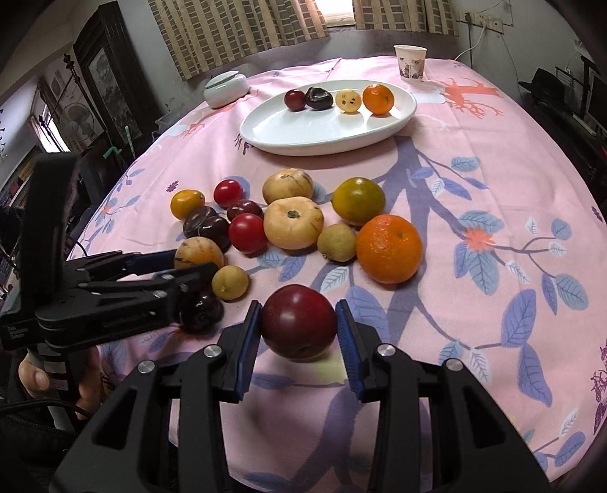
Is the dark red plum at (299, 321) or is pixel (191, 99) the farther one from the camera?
Looks like pixel (191, 99).

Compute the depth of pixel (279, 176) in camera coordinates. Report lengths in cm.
20.1cm or so.

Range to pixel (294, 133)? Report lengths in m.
Close to 0.301m.

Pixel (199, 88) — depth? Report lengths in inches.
46.2in.

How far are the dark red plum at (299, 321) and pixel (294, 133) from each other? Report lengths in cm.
Approximately 27.8cm.

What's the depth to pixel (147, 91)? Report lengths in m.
It's 1.141m away.

